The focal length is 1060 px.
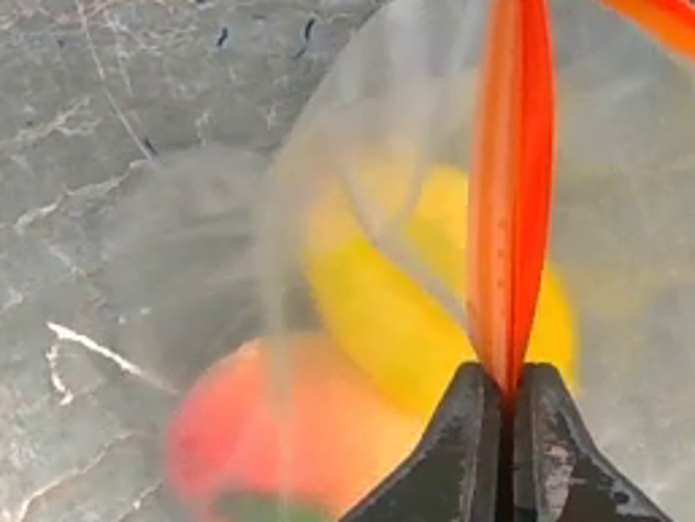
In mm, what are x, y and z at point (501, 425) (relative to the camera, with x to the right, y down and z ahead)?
(18, 19, 120)

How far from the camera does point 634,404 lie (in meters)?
0.399

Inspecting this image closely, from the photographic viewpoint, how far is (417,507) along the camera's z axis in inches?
3.71

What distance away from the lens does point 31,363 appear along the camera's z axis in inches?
13.41

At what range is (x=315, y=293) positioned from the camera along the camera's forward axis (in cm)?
35.2

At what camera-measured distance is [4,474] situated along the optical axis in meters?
0.340

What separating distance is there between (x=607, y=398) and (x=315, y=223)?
13.6 cm

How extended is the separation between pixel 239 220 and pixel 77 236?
4.9 centimetres

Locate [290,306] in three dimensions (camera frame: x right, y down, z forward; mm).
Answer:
(-17, 15, 352)

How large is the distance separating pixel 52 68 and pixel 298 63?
2.94 inches

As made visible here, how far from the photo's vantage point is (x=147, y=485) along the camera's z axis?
0.346 meters

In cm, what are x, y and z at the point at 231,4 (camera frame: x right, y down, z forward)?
(-3.6, -8.3, 34.8)

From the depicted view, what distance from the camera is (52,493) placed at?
1.121ft

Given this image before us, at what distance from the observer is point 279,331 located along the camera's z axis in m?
0.352

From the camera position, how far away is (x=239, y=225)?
350mm
